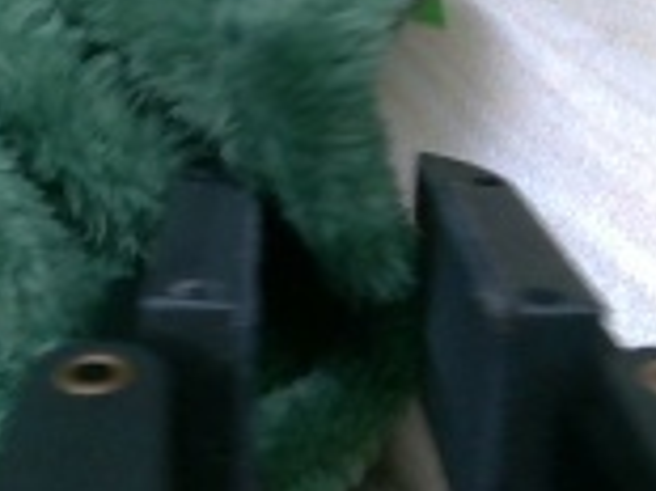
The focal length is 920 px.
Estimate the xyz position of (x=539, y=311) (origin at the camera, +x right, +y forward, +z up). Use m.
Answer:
(0.016, 0.072, -0.005)

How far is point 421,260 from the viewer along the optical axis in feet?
0.305

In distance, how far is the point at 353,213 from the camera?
8.9cm

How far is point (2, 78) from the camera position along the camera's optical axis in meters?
0.089

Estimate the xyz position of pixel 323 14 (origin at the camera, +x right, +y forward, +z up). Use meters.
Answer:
(0.000, 0.078, 0.020)

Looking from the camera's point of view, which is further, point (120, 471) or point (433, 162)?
point (433, 162)

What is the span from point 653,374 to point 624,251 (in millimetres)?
54

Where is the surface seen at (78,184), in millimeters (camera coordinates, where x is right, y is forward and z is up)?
(-25, 90, 6)

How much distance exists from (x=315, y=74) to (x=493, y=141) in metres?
0.053

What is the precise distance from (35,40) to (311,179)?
0.032m

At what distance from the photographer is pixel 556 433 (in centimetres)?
7.4

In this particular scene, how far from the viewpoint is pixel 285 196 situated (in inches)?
3.50

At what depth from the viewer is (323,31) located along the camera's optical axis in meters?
0.079

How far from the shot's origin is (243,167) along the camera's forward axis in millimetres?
90

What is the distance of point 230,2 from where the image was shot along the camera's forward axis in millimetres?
82

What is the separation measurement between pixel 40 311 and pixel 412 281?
0.036 metres

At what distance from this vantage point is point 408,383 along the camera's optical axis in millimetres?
94
